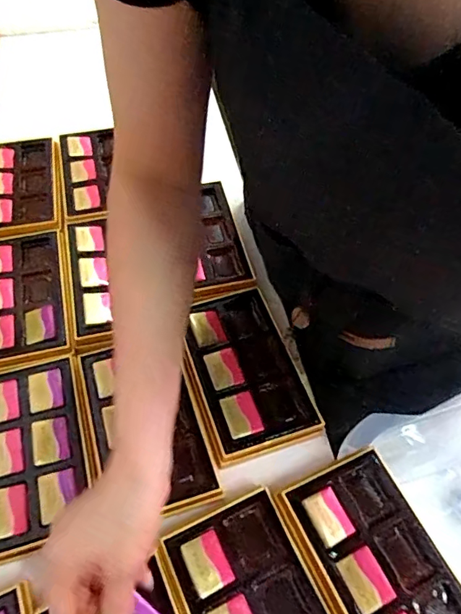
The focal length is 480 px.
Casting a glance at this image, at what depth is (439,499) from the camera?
89.1cm

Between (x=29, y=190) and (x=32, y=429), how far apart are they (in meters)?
0.326

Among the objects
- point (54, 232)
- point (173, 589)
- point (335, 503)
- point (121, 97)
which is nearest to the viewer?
point (121, 97)

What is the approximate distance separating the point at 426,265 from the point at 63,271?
0.393 meters

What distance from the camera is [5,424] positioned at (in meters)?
0.448

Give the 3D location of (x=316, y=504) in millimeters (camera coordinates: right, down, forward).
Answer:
(69, 165, 431)

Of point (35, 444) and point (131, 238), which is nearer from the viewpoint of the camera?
point (131, 238)

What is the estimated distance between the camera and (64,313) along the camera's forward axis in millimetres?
514

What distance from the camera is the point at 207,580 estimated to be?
0.399m

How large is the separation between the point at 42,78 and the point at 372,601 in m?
0.991

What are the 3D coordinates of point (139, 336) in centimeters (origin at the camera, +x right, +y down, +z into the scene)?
(-6.6, 2.0, 34.1)

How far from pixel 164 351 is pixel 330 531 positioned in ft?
0.695

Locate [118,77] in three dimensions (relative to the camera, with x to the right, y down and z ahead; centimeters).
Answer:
(-7.5, -15.1, 30.0)

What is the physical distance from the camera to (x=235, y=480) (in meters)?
0.467

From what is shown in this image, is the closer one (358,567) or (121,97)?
(121,97)

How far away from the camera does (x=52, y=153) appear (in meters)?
0.640

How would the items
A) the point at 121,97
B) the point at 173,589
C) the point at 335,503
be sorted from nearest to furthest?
1. the point at 121,97
2. the point at 173,589
3. the point at 335,503

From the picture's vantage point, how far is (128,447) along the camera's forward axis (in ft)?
1.077

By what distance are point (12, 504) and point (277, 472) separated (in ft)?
0.787

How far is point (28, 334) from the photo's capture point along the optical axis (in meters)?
0.498

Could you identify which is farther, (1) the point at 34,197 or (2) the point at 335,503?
(1) the point at 34,197

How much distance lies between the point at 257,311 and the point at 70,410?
0.727ft

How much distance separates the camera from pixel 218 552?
40.9 cm
